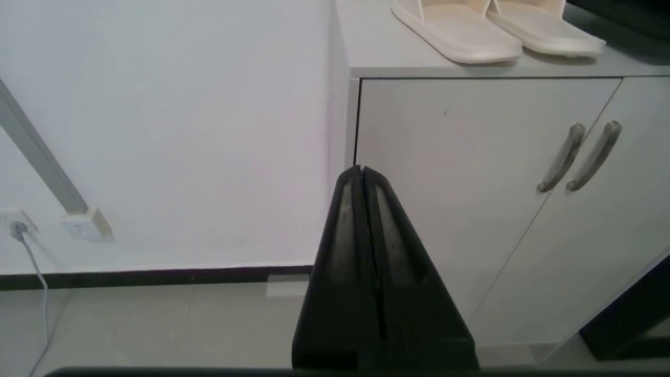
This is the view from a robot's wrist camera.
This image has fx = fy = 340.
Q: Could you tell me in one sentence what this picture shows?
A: A black gripper points toward a white wall and a white cabinet with metal handles, with a pair of pale slippers or sandals resting on top.
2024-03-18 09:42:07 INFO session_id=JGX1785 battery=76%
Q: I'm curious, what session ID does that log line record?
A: JGX1785
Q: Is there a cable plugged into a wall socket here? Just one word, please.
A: Yes
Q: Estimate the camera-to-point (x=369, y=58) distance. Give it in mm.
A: 328
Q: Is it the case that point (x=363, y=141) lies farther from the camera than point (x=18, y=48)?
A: no
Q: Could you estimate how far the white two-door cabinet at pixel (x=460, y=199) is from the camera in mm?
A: 451
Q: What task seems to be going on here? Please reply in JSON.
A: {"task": "unclear", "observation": "the gripper is closed and holds nothing visible, facing a wall and a white cabinet with pale footwear on top"}
